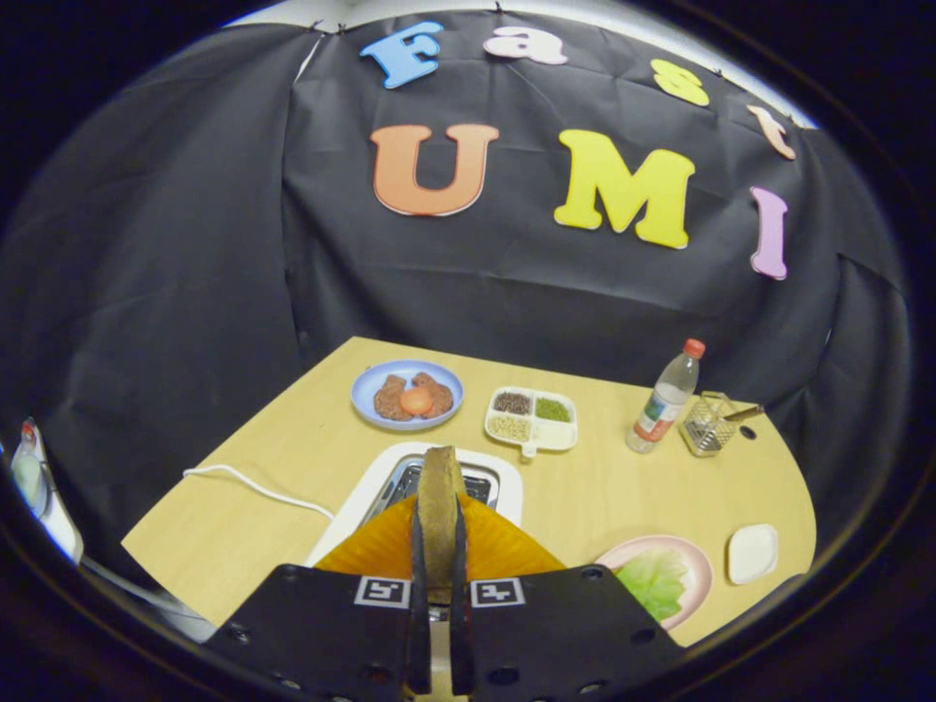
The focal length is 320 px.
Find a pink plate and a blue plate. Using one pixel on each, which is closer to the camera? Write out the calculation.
Pink plate: at (622, 554), depth ≈ 25.7 cm
Blue plate: at (406, 369), depth ≈ 63.6 cm
Depths: 25.7 < 63.6
Closer to the camera: pink plate
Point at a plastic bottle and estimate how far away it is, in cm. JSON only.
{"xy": [679, 378], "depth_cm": 38.0}
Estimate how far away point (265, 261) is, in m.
0.68
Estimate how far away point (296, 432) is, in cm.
44.9
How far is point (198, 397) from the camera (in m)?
0.58
